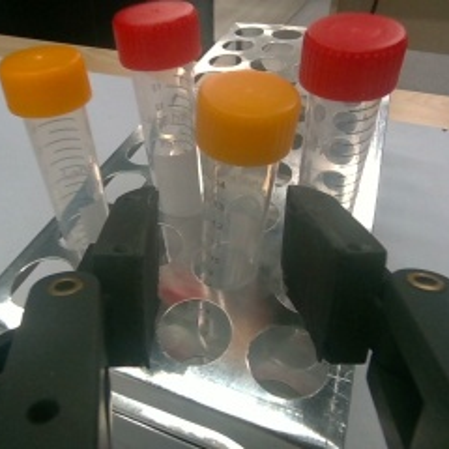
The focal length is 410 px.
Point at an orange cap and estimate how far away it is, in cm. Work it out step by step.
Position in the image: (42, 72)
Opposite edges: (4, 91), (84, 71)
Span in the image = √((84 - 4)² + (91 - 71)²) = 82 px
True span ≈ 1.9 cm
Distance from the camera = focal length · true span / span in the image = 410 · 1.9 / 82 = 9.5 cm
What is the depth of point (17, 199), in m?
0.263
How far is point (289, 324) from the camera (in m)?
0.105
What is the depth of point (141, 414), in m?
0.112
